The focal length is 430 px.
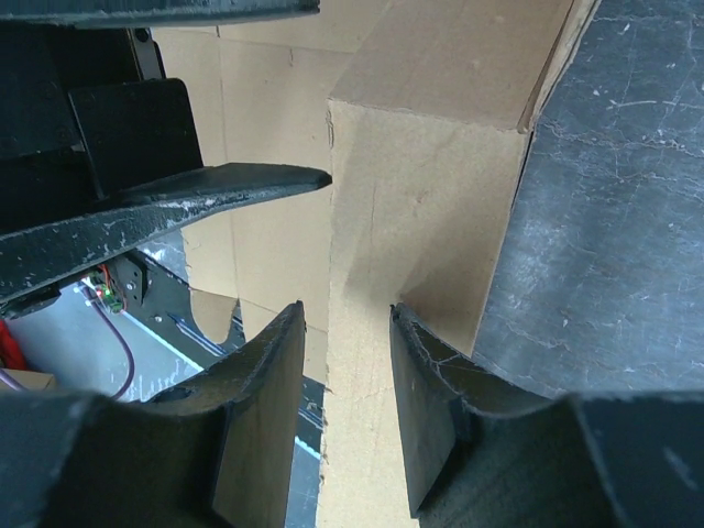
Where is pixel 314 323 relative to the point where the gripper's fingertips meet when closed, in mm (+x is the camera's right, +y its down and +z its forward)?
(-36, 41, 277)

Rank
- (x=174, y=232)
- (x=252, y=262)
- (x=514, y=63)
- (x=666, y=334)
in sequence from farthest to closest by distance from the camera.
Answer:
(x=174, y=232) → (x=252, y=262) → (x=666, y=334) → (x=514, y=63)

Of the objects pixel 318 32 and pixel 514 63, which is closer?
pixel 514 63

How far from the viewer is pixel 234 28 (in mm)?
328

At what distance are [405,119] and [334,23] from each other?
0.213m

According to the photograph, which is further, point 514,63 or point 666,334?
point 666,334

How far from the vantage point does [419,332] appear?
113mm

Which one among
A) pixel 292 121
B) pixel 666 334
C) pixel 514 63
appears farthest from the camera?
pixel 292 121

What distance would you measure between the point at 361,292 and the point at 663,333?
0.782 ft

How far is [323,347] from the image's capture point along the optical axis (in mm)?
434

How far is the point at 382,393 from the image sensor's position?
0.174 m

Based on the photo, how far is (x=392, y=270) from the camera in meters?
0.146

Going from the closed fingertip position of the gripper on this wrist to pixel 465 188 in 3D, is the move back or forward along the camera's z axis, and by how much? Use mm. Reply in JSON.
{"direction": "back", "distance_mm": 28}

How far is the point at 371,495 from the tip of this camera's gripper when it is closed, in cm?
10.7

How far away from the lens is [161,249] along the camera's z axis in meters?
0.495

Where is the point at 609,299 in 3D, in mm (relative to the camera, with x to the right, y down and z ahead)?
(173, 23, 286)

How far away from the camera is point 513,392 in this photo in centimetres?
7.5

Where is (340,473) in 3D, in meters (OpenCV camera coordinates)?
(-0.006, 0.101, 0.208)

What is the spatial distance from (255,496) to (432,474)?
30 mm

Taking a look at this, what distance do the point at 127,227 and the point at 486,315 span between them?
26.6 cm

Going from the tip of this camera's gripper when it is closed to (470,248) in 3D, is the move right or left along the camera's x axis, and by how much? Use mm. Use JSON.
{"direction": "right", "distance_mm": 37}

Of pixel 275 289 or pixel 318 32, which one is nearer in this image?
pixel 318 32

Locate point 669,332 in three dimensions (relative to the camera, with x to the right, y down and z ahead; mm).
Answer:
(207, 44, 278)

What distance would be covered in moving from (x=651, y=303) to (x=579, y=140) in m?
0.116

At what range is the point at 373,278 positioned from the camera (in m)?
0.152

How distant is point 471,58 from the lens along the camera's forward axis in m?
0.128

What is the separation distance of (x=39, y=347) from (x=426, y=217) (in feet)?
2.994
